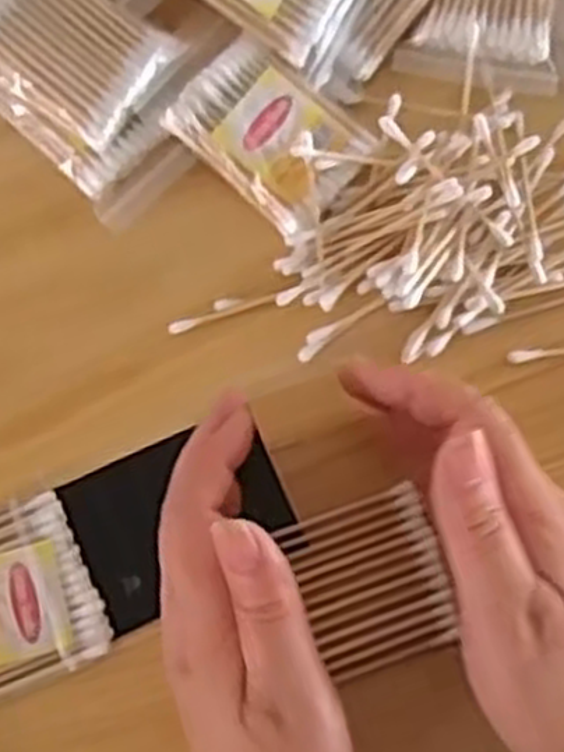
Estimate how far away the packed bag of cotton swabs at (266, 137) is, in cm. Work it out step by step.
Edges: (201, 71), (334, 198)
Real size ~ 7.5 cm
Size in pixels = sqrt((334 - 201)**2 + (198 - 71)**2) = 184 px
Focal length ~ 1100 px
Depth = focal length * real size / size in pixels = 1100 * 7.5 / 184 = 44.8 cm
